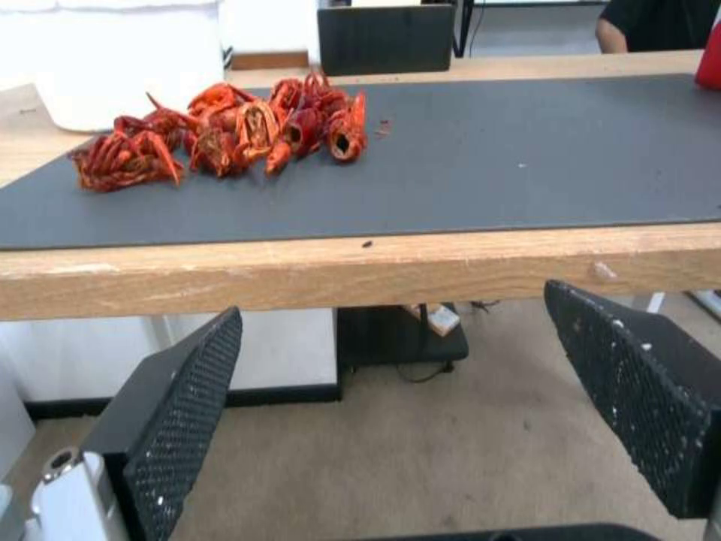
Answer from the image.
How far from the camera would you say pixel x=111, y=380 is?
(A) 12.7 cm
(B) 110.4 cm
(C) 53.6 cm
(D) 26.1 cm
B
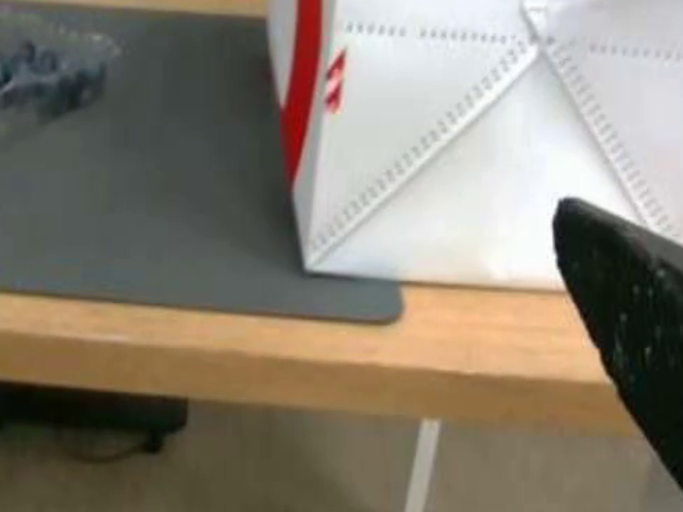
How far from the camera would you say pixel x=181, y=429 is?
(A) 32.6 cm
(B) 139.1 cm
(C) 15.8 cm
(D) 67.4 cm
B
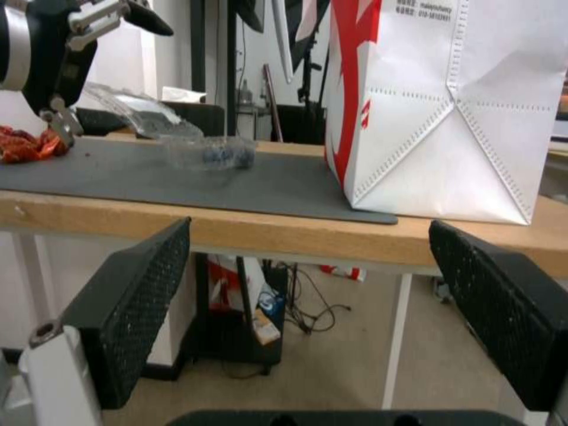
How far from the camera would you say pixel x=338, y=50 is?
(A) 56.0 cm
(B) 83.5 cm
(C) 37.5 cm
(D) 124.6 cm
C
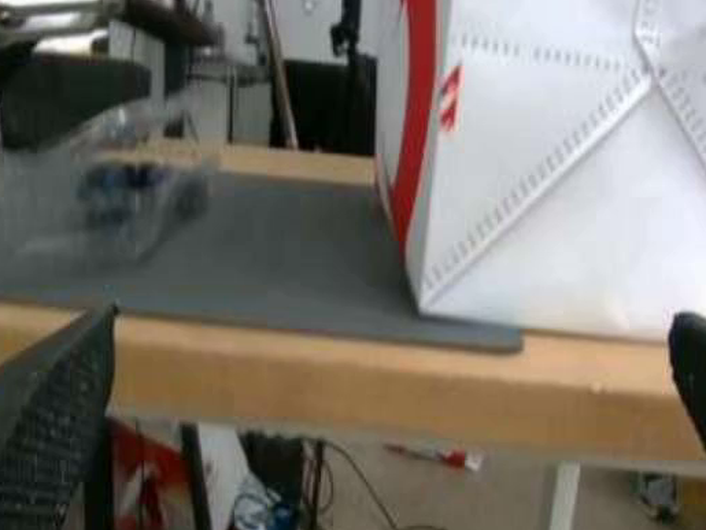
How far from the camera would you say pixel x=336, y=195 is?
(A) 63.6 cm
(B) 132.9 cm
A
